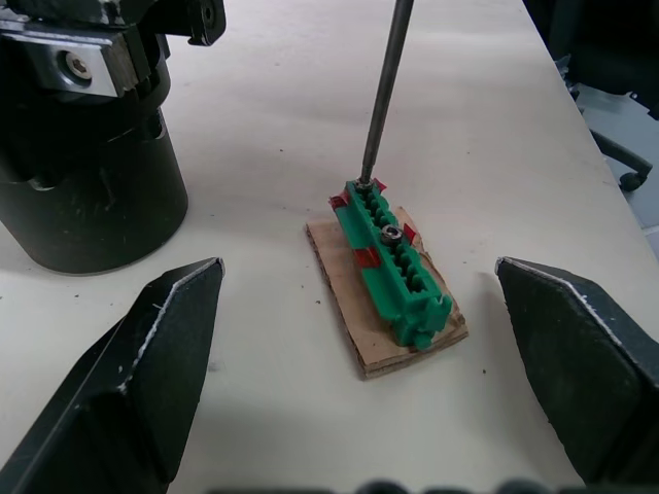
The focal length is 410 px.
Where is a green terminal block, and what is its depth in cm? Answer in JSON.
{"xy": [408, 298], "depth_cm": 8.4}
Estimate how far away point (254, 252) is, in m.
0.11
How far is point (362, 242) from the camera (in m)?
0.10
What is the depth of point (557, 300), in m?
0.07
